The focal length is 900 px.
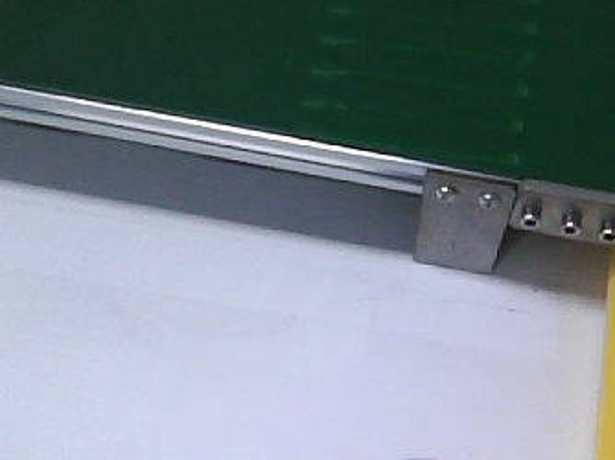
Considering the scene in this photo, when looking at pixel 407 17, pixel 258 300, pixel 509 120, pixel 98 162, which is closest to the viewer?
pixel 509 120

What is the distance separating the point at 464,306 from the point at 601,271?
61mm

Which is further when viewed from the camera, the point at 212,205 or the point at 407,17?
the point at 212,205

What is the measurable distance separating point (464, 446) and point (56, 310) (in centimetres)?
17.2

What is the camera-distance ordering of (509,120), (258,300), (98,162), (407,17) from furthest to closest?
(98,162)
(258,300)
(407,17)
(509,120)

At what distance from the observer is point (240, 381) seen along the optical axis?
35.6cm

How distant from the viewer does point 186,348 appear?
364 millimetres

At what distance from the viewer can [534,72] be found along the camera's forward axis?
336 mm

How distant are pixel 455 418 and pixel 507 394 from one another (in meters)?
0.023

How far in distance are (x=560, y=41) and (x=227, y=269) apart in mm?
161

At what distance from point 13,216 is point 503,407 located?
0.714ft

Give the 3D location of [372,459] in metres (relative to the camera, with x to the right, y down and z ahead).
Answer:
(0.025, 0.087, 0.339)

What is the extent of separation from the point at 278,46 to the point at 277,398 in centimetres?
13.4

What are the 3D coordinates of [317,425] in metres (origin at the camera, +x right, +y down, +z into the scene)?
(0.004, 0.075, 0.346)

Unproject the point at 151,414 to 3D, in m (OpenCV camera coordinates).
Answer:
(-0.059, 0.071, 0.352)

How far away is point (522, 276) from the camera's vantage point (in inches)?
14.68

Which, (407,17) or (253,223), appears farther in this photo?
(253,223)

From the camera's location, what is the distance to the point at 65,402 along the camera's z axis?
355 millimetres

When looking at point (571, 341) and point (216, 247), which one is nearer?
point (571, 341)

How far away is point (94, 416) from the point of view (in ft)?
1.156

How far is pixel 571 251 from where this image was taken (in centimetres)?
37.8

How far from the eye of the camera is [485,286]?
37.2 cm

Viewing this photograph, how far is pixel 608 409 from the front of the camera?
1.032 feet
